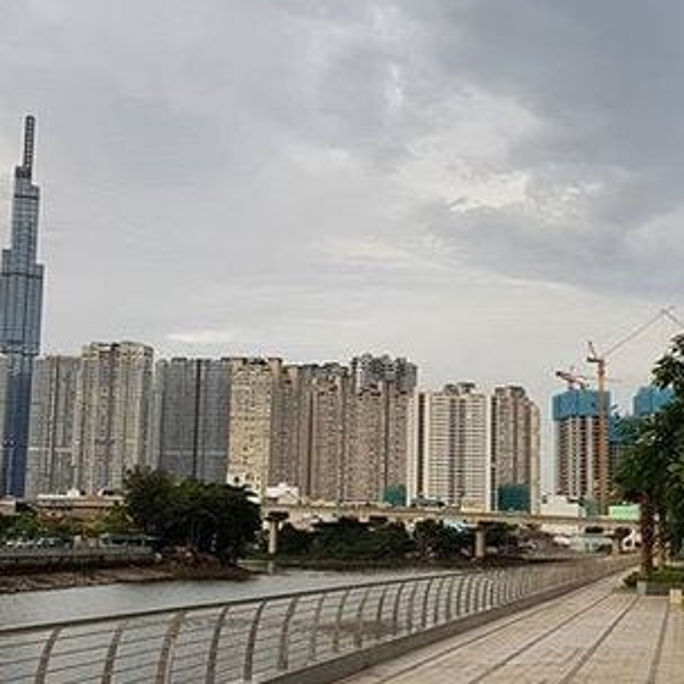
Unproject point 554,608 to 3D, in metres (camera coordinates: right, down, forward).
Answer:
(5.67, 7.11, 31.75)

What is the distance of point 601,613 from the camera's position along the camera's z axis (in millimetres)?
30053

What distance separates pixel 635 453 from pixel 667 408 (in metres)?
3.66

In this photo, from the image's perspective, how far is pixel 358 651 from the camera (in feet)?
51.0

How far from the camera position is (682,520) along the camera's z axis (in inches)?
1441

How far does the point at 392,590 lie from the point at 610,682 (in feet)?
14.5

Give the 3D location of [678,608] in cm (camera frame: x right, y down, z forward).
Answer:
(912, 724, 3201)

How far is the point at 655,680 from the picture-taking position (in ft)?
51.8

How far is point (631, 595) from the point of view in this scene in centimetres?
4097

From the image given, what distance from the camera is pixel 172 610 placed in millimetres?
10480

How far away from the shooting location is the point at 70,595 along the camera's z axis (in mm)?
63398

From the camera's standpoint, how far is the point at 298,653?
48.2ft

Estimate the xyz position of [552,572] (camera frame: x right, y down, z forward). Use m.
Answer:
(7.35, 8.06, 41.60)

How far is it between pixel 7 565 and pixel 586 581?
120 feet

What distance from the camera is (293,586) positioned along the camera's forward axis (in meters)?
71.3
